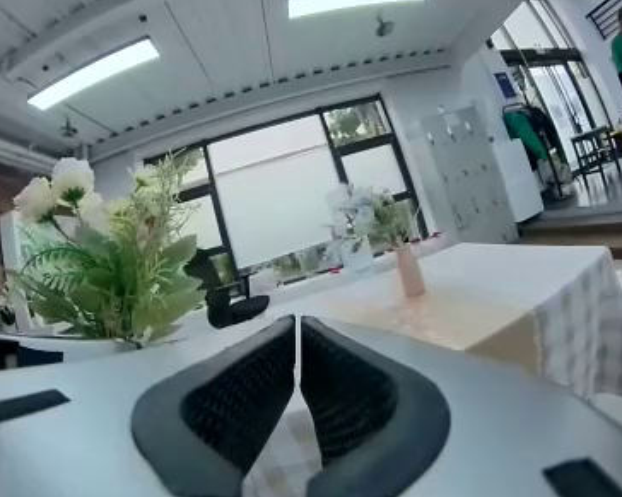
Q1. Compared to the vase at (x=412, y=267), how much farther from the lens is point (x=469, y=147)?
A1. About 2.00 m

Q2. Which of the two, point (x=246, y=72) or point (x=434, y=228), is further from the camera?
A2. Point (x=434, y=228)

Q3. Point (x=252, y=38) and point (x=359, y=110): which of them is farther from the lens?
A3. Point (x=359, y=110)

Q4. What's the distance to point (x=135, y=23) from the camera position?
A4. About 1.25 m

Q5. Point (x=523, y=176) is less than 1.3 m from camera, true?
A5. No

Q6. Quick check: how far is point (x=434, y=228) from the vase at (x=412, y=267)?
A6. About 2.98 m

